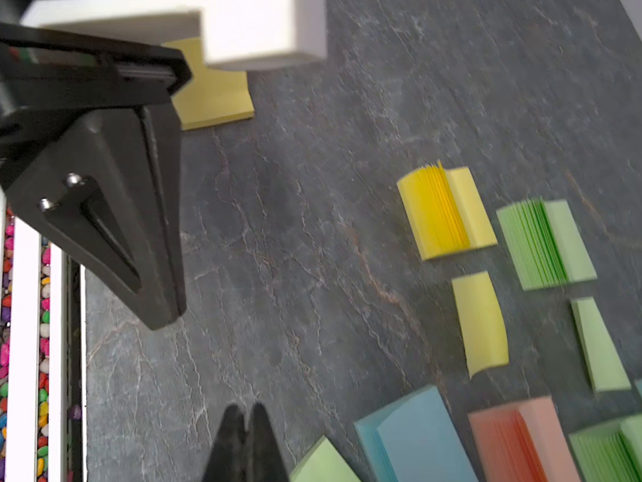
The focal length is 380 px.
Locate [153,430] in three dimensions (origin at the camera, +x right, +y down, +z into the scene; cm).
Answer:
(-13.1, 13.8, 28.4)

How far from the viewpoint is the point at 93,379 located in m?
0.28

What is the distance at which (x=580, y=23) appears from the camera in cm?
56.4

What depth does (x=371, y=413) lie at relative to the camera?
34.6 centimetres

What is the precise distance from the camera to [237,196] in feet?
1.15

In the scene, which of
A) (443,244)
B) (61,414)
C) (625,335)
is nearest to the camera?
(61,414)

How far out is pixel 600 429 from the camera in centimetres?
40.4

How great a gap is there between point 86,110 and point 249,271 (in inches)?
9.20

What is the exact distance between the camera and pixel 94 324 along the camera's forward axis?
28.5 cm

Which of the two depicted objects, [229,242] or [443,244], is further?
[443,244]

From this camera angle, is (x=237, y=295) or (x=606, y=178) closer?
(x=237, y=295)

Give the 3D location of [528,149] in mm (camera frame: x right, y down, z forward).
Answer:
(222, -97, 477)

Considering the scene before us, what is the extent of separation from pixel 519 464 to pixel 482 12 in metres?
0.46

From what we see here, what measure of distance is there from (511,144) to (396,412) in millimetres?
304

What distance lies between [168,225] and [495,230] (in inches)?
14.66

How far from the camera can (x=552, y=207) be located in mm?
456

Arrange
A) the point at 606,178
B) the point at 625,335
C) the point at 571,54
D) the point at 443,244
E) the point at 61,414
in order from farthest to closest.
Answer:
the point at 571,54
the point at 606,178
the point at 625,335
the point at 443,244
the point at 61,414

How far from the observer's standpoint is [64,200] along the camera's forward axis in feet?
0.41

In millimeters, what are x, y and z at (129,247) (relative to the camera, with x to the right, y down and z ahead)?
(-73, 3, 134)

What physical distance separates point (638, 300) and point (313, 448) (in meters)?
0.37

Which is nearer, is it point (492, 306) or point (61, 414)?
point (61, 414)

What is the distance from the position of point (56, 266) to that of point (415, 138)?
14.70 inches

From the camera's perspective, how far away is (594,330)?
0.44 metres
